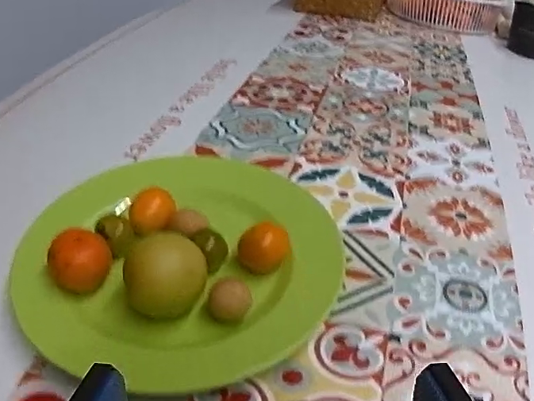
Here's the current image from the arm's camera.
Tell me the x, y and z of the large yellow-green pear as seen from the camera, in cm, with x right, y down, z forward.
(-5.7, 2.2, 26.5)
